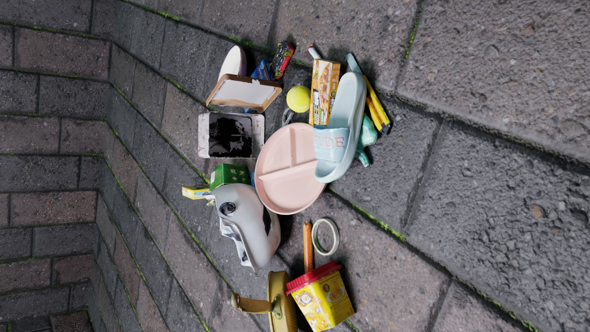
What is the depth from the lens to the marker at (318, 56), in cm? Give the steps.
Opposite edges: (307, 47), (338, 76)
True span across the line of sight ≈ 9.9 cm
Span in pixels = √((338 - 307)² + (76 - 47)²) = 42 px
Focal length ≈ 420 px
Depth = focal length · true span / span in pixels = 420 · 9.9 / 42 = 99.0 cm
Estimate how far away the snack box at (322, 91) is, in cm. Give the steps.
Opposite edges: (327, 60), (321, 125)
True span across the line of sight ≈ 15.0 cm
Span in pixels = √((327 - 321)² + (125 - 60)²) = 65 px
Depth = focal length · true span / span in pixels = 420 · 15.0 / 65 = 96.9 cm
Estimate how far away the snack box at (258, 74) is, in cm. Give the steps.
Opposite edges: (270, 62), (244, 112)
True span across the line of sight ≈ 16.4 cm
Span in pixels = √((270 - 244)² + (112 - 62)²) = 56 px
Depth = focal length · true span / span in pixels = 420 · 16.4 / 56 = 123.0 cm
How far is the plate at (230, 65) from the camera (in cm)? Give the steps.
Opposite edges: (240, 47), (217, 80)
True span across the line of sight ≈ 12.3 cm
Span in pixels = √((240 - 217)² + (80 - 47)²) = 40 px
Depth = focal length · true span / span in pixels = 420 · 12.3 / 40 = 129.2 cm
